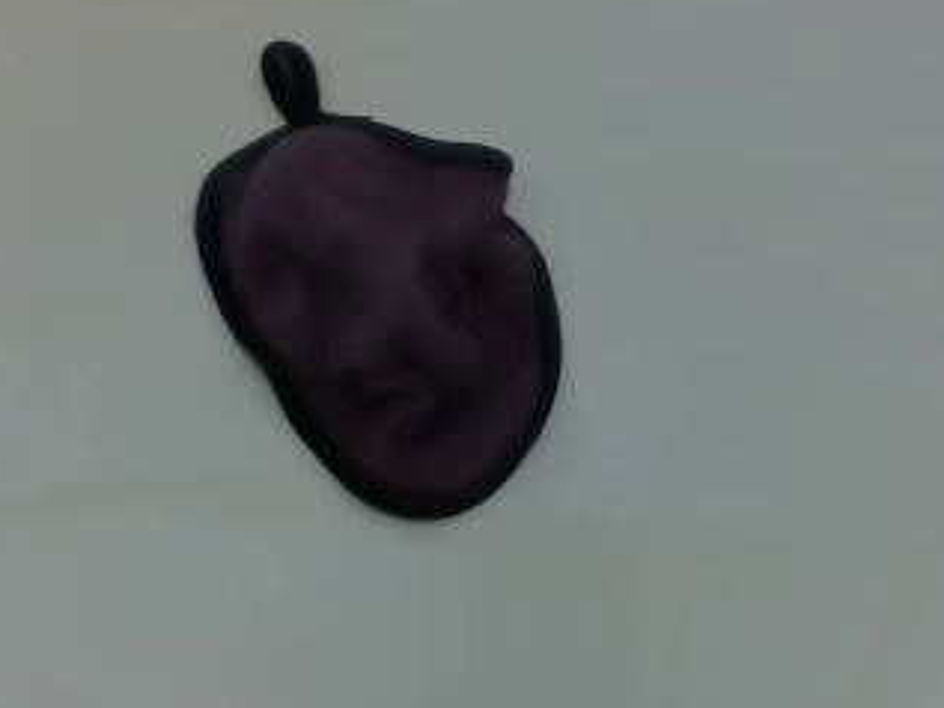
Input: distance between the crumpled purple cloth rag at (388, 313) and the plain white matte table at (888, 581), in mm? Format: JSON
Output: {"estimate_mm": 181}
